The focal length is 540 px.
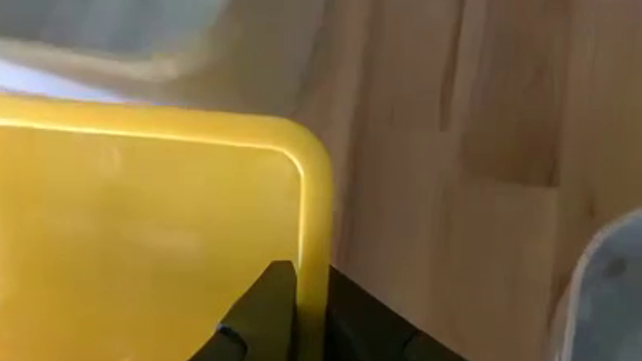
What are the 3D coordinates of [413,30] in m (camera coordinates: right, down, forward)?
(0.041, -0.068, 0.250)

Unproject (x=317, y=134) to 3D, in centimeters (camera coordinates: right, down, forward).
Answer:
(-0.2, -2.1, 24.8)

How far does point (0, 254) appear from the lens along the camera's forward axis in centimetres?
14.6

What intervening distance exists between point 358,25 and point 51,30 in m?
0.152

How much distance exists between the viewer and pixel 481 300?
0.213 meters

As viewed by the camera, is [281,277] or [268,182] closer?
[281,277]

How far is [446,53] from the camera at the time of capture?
0.797 feet

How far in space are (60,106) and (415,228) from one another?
6.54 inches

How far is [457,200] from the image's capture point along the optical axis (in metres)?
0.225

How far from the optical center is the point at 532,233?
8.46 inches

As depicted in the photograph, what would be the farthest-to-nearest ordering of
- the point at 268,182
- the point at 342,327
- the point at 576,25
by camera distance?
the point at 576,25, the point at 268,182, the point at 342,327

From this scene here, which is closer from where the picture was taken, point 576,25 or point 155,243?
point 155,243

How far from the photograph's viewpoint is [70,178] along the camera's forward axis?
0.138 meters

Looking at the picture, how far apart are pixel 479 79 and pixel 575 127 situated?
4.2 cm

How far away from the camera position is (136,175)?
0.135 m

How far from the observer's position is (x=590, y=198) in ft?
0.699

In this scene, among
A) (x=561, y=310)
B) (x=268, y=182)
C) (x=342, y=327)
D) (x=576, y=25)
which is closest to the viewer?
(x=342, y=327)

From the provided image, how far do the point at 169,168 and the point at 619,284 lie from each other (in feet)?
0.544

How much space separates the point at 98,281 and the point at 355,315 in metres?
0.093

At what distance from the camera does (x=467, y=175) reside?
22.7 cm

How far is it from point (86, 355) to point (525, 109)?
7.41 inches

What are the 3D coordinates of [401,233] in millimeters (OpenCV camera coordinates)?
(33, 22, 227)

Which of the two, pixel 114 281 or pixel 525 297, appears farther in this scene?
pixel 525 297
